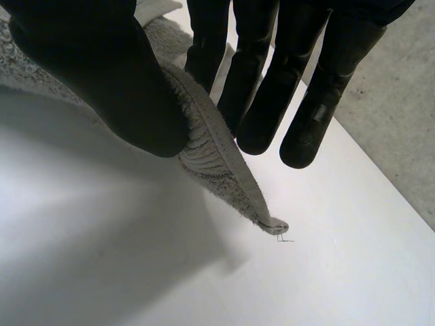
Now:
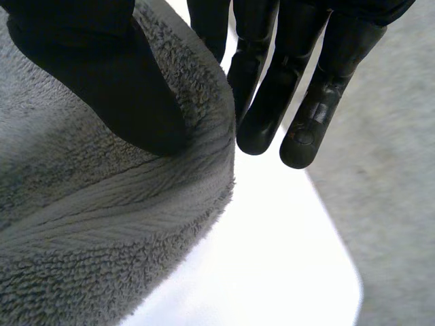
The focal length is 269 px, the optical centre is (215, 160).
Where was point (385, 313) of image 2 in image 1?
out of view
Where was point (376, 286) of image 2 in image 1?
out of view
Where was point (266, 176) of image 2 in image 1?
[347, 175]
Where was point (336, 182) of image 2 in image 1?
[417, 173]
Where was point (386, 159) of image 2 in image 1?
out of view
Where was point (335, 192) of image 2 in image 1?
[418, 184]
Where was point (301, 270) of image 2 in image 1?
[413, 269]
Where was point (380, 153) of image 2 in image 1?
out of view
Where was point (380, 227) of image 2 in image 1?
out of view
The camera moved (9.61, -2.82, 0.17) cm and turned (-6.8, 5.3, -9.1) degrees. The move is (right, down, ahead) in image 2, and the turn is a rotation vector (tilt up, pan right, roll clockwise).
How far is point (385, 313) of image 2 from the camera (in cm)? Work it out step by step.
In image 1: out of view, so can't triangulate
Depth by eye ≈ 58.4 cm
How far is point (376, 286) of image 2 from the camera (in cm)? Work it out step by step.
In image 1: out of view, so can't triangulate
Depth by eye ≈ 58.3 cm
